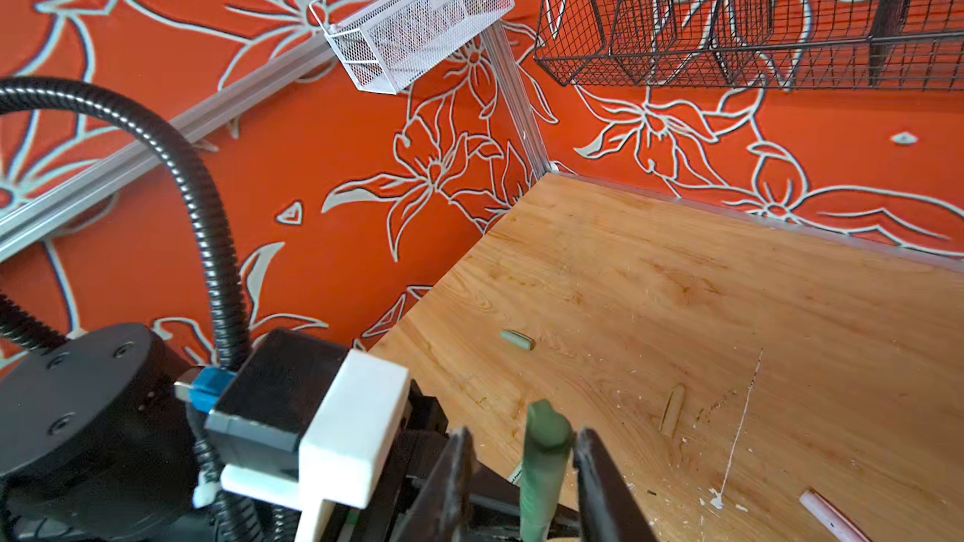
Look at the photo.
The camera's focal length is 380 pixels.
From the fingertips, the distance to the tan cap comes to 41.1 centimeters.
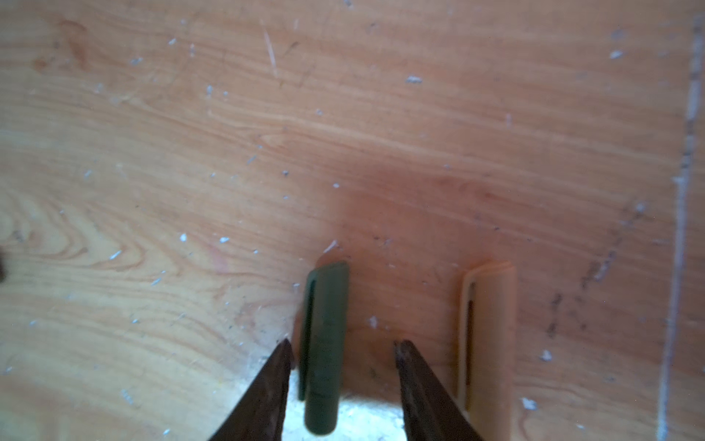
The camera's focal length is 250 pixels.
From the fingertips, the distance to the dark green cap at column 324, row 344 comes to 1.0 centimeters.
